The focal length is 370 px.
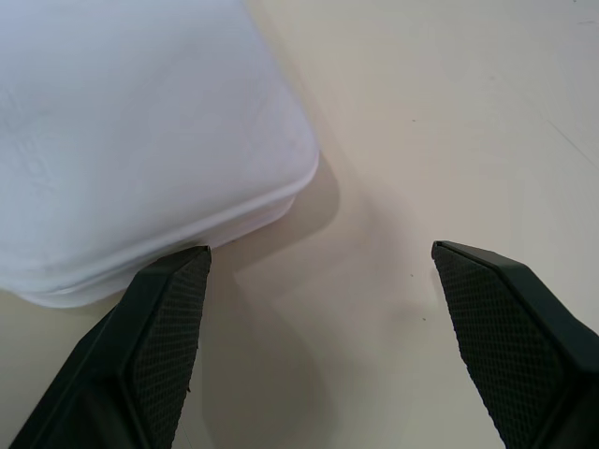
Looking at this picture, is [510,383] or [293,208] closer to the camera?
[510,383]

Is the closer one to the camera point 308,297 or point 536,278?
point 536,278

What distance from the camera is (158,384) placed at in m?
0.064

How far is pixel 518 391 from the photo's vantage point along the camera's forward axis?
6.6 cm

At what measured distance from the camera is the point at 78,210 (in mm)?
79

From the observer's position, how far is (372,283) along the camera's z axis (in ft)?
0.387

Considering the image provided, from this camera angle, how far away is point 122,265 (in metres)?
0.079

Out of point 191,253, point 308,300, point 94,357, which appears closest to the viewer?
point 94,357

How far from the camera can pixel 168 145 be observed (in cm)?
8.9

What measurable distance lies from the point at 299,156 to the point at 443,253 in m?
0.046

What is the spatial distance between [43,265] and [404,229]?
105 mm

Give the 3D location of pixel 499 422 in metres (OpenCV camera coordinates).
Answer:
(0.040, 0.039, 0.072)

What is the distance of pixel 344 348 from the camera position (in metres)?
0.106

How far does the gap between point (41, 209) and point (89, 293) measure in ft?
0.071

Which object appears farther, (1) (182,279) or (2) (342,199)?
(2) (342,199)

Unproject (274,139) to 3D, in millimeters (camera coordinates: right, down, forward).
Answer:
(-5, -23, 98)

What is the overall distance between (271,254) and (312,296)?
0.018 metres

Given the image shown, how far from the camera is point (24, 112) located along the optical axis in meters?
0.085

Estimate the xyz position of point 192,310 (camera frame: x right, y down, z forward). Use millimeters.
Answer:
(-22, 18, 78)

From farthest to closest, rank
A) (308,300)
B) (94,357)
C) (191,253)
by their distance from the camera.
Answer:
(308,300) → (191,253) → (94,357)

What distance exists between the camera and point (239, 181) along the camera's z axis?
0.296ft

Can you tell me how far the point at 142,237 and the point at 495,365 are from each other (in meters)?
0.077

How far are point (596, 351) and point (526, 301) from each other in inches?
0.46
